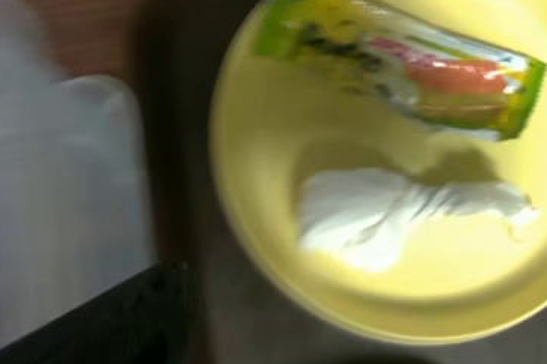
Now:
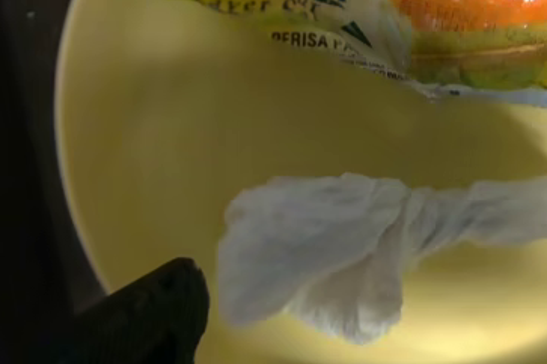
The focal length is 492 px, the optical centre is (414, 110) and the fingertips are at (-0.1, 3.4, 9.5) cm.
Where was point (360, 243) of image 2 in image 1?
[379, 210]
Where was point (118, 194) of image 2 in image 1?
[242, 168]
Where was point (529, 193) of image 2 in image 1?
[478, 186]
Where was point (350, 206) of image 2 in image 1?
[376, 188]
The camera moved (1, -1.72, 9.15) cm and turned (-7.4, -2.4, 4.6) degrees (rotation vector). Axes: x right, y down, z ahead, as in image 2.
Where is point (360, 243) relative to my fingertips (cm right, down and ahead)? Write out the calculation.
In image 1: (379, 210)
Lens distortion: small
Corrected for the turn = (379, 210) rotated by (7.4, 2.4, -4.6) degrees = (406, 147)
Parallax in y = 147 - 243 = -96 px
Pixels from centre = 147 - 110 = 37 px
Depth = (focal length * move down - pixels from centre * move ahead) / parallax = (492 * (-1.72) - 37 * 9.15) / (-96) = (-846.24 - 338.55) / (-96) = -1184.79 / (-96) = 12.3 cm
Right of the camera = (x - centre x) * depth / focal length = (360 - 414) * 12.3 / 492 = -1.4 cm
Down from the camera = (y - centre y) * depth / focal length = (243 - 110) * 12.3 / 492 = 3.3 cm
From the fingertips = (right, down, depth) - fingertips = (-1.4, 3.3, 12.3) - (-0.1, 3.4, 9.5) = (-1.3, -0.1, 2.8) cm
If I closed now, would that point be between the fingertips? no
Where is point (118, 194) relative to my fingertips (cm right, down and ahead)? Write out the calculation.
In image 1: (242, 168)
Lens distortion: small
Corrected for the turn = (242, 168) rotated by (7.4, 2.4, -4.6) degrees = (269, 116)
Parallax in x = 269 - 118 = 151 px
Pixels from centre = 269 - 414 = -145 px
Depth = (focal length * move right - pixels from centre * move ahead) / parallax = (492 * 1 - (-145) * 9.15) / 151 = (492 - (-1326.75)) / 151 = 1818.75 / 151 = 12.0 cm
Right of the camera = (x - centre x) * depth / focal length = (118 - 414) * 12.0 / 492 = -7.2 cm
Down from the camera = (y - centre y) * depth / focal length = (194 - 110) * 12.0 / 492 = 2.0 cm
From the fingertips = (right, down, depth) - fingertips = (-7.2, 2.0, 12.0) - (-0.1, 3.4, 9.5) = (-7.1, -1.4, 2.5) cm
If I closed now, would that point be between the fingertips? no
